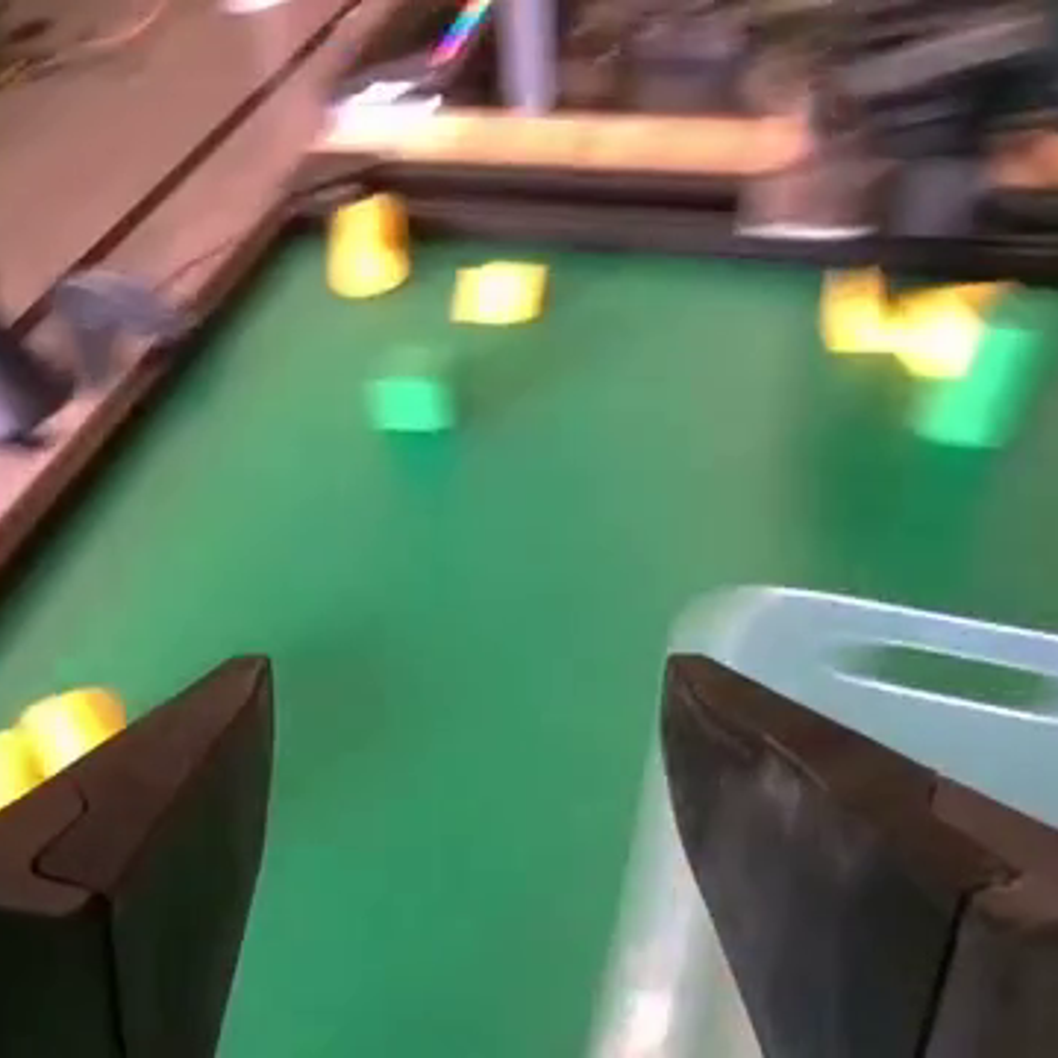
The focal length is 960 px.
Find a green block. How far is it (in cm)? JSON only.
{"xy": [407, 392], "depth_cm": 44.7}
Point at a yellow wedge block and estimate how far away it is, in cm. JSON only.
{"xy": [368, 239], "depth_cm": 54.8}
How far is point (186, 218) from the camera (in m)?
2.461
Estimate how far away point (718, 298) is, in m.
0.500
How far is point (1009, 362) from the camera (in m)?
0.383
